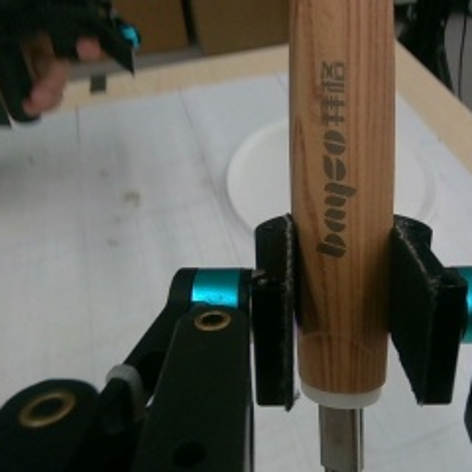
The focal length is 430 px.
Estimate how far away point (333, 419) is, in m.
0.099
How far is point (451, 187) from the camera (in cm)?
43.1
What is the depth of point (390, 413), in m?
0.289
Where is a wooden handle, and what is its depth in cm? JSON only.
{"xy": [339, 28], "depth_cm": 8.4}
